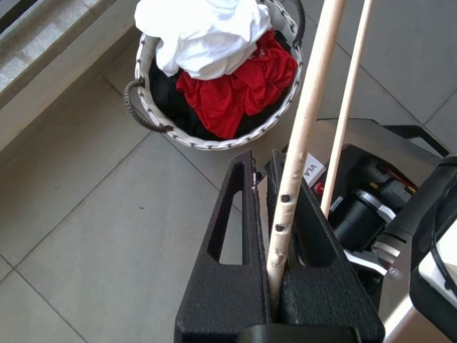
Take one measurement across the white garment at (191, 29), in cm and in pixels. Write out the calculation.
Real size ≈ 26.5 cm
Endpoints: (140, 29), (268, 29)
Size in pixels = 268 - 140 = 128 px
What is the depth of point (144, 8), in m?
0.723
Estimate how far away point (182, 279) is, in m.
1.047
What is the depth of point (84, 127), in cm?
106.1
